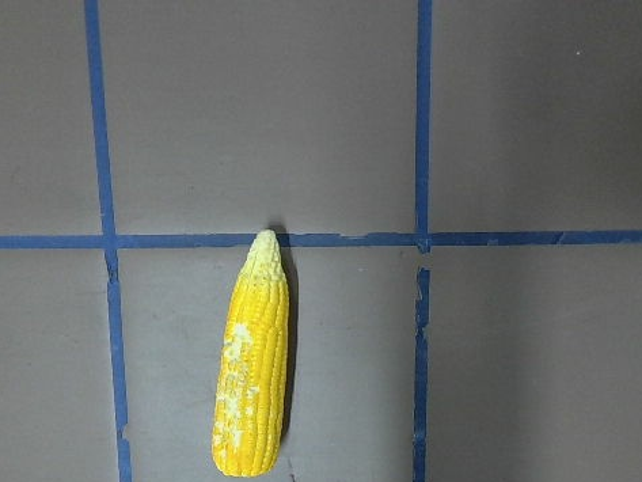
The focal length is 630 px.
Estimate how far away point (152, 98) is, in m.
0.458
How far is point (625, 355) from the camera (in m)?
0.484
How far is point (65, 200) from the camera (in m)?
0.473
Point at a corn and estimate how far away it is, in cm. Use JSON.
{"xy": [250, 387], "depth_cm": 46.3}
